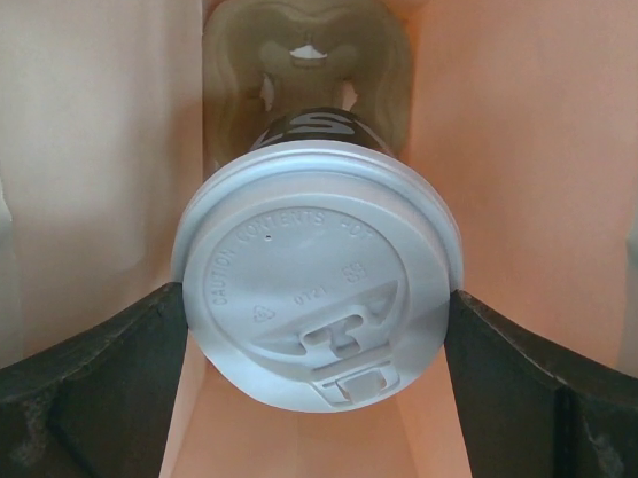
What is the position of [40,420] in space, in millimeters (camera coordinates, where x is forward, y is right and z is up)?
(71, -40, -26)

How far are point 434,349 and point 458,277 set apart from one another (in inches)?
0.90

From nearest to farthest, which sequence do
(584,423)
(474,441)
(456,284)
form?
(584,423)
(474,441)
(456,284)

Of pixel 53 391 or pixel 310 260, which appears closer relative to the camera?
pixel 53 391

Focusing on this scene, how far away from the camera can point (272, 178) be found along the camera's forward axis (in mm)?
130

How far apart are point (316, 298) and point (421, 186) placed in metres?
0.043

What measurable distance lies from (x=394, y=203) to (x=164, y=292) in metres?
0.065

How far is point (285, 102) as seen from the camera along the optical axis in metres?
0.223

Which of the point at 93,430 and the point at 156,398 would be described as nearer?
the point at 93,430

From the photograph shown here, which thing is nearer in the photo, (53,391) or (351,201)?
(53,391)

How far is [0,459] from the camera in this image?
62mm

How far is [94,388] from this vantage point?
87 mm

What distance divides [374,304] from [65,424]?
0.086 meters

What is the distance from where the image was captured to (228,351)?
150 mm

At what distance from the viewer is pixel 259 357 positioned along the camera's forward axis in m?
0.152

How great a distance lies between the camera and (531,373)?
0.086 metres

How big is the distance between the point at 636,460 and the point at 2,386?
8.6 cm

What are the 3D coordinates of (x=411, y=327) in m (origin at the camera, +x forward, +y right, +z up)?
(0.143, 0.027, -0.025)

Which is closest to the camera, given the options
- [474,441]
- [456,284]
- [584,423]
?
[584,423]

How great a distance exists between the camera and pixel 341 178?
12.9 cm

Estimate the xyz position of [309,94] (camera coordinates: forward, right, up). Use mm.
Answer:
(220, -4, 64)

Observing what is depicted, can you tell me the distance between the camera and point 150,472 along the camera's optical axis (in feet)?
0.378

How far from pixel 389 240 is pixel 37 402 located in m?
0.087
